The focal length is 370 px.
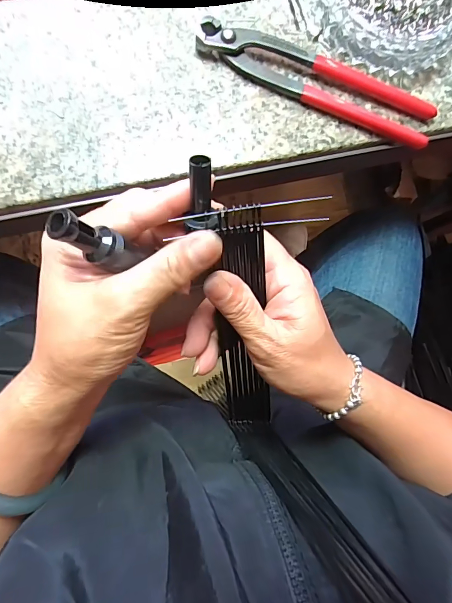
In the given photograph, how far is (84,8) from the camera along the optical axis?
288mm

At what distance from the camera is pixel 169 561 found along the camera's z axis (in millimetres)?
175

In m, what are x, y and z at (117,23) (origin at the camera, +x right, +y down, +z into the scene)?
(-0.086, -0.221, 0.290)

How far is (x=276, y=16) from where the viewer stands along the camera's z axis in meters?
0.302

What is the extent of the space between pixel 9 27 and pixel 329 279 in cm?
39.6

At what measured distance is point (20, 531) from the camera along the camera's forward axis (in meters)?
0.191

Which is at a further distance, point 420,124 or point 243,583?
point 420,124

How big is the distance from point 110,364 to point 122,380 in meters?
0.253

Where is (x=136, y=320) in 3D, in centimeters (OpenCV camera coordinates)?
(-4.2, 0.9, 17.2)

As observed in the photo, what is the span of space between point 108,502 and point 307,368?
136mm

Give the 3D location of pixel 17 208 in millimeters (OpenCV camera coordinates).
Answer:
(-155, -69, 272)

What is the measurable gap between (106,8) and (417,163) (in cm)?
88.4

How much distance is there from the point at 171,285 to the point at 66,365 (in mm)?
61

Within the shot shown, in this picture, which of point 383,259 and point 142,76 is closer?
point 142,76

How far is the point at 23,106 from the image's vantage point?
0.902 ft

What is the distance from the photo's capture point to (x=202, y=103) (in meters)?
0.289

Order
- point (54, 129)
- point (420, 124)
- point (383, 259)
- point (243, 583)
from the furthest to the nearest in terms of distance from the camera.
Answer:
point (383, 259)
point (420, 124)
point (54, 129)
point (243, 583)

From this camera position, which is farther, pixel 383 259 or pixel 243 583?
pixel 383 259

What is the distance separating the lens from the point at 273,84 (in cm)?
29.1

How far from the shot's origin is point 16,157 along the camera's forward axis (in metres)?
0.271

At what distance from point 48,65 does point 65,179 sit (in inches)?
3.65

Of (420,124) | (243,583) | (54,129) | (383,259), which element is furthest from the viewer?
(383,259)

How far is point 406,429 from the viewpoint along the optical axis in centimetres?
24.0
